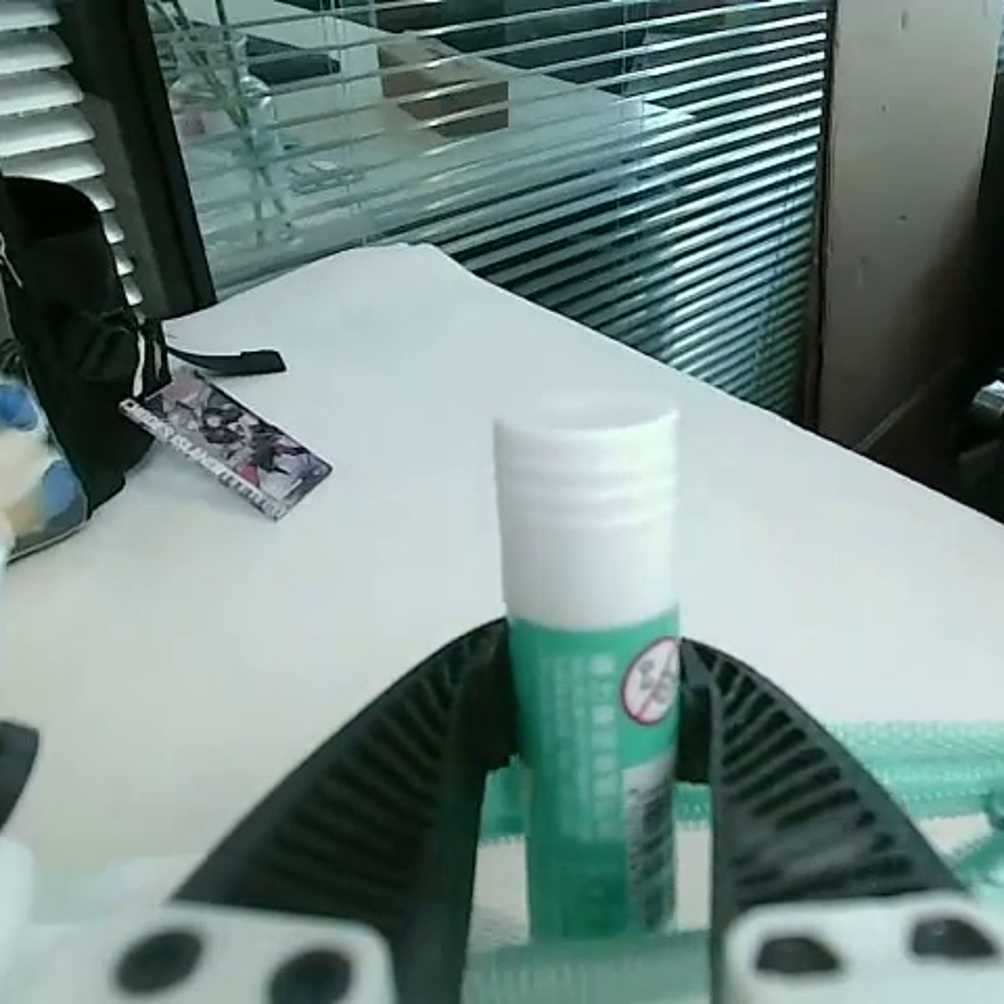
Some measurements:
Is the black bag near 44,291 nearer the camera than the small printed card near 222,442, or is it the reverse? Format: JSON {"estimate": "black bag"}
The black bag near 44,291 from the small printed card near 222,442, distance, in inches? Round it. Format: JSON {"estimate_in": 4}
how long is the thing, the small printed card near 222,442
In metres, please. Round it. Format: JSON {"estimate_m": 0.10}
